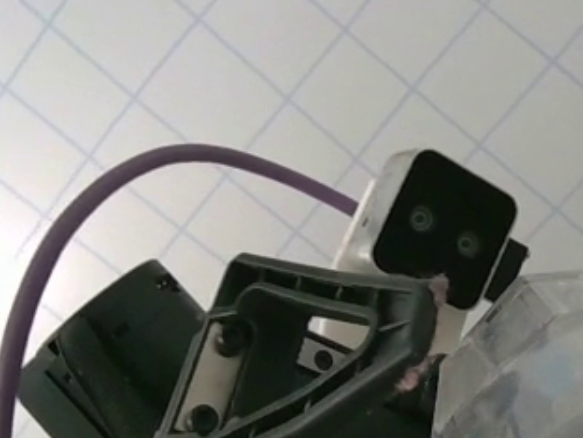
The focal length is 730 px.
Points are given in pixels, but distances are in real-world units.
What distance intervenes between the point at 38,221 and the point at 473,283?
20.78 inches

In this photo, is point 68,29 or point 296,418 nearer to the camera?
point 296,418

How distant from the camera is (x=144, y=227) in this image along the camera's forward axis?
667 mm

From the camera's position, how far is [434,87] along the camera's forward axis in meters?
0.627

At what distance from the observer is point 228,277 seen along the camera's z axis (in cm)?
18.6

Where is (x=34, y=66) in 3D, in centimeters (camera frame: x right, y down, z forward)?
(-21.3, -12.5, 67.2)

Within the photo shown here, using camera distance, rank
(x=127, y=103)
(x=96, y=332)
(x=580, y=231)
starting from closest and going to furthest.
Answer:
(x=96, y=332)
(x=580, y=231)
(x=127, y=103)

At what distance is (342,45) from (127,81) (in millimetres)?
184

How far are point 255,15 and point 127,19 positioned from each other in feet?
0.348

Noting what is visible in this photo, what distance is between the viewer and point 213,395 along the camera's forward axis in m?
0.171

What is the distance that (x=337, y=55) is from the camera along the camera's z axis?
25.08 inches

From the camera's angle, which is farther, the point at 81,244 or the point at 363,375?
the point at 81,244

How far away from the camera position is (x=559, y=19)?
61.0 centimetres

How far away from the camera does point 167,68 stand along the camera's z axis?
65.7 centimetres

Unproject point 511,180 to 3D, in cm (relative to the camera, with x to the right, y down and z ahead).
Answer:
(18.9, -3.4, 62.1)

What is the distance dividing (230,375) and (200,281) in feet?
1.621

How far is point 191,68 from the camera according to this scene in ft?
2.147

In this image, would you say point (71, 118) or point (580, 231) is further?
point (71, 118)

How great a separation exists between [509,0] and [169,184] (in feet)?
1.074

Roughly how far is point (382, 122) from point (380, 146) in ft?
0.067

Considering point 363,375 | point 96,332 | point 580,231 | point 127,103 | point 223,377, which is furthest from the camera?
point 127,103

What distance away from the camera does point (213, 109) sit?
0.653 meters

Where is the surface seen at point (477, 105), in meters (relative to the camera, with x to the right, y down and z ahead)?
(0.158, -0.096, 0.623)
